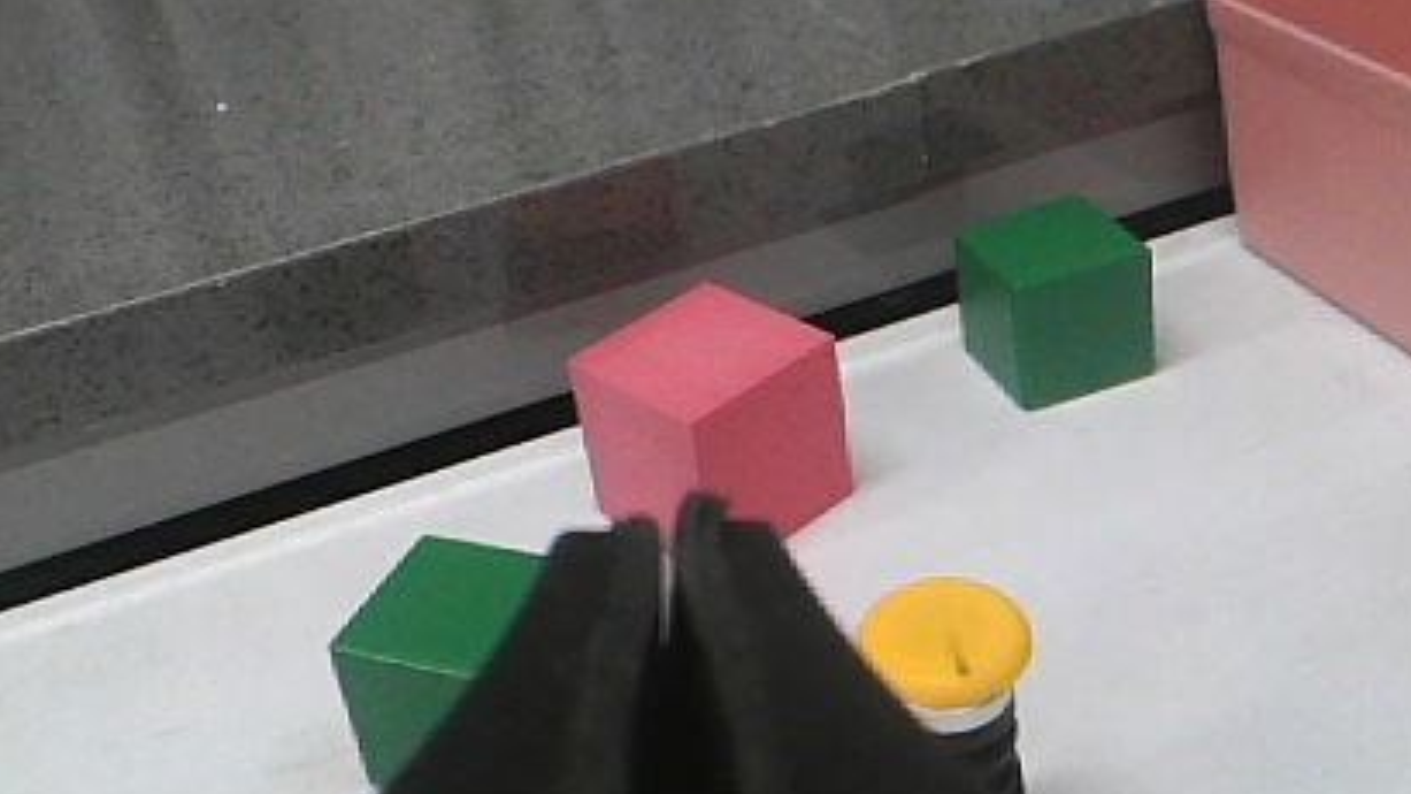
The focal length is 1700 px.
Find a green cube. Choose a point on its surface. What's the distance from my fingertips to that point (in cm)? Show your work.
Where the fingertips would meet: pixel (654, 735), depth ≈ 11.6 cm
Green cube: pixel (1053, 284), depth ≈ 54.1 cm
Forward = object depth - fingertip depth = 54.1 - 11.6 = 42.5 cm
Right of the fingertips ≈ 12.5 cm
Down from the fingertips ≈ -2.2 cm
Distance = √(forward² + right² + down²) = √(42.5² + 12.5² + (-2.2)²) = 44.4 cm
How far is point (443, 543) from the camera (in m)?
0.470
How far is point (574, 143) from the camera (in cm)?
57.7
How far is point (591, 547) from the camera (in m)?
0.108
